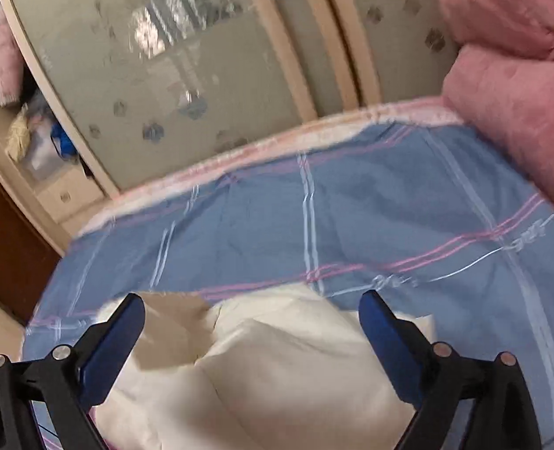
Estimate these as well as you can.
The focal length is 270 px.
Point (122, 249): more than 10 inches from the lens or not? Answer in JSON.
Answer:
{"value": true}
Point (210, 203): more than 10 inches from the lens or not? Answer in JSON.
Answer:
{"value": true}
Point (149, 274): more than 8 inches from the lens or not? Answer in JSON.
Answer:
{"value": true}
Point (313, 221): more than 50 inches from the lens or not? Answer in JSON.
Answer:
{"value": false}
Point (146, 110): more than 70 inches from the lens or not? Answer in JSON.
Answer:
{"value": false}
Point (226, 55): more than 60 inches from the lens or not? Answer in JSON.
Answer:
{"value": false}
